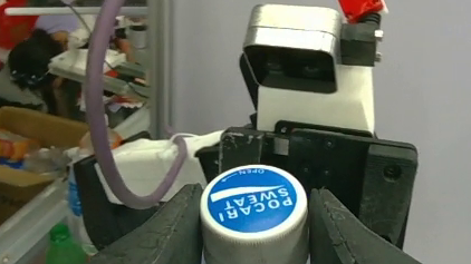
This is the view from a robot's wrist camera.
- How wide does the blue label at (250, 202) measure? No need to be exact.
- 1 inch
- The blue label at (250, 202) — depth?
[a] 2 inches
[b] 5 inches
[c] 1 inch
- [b]
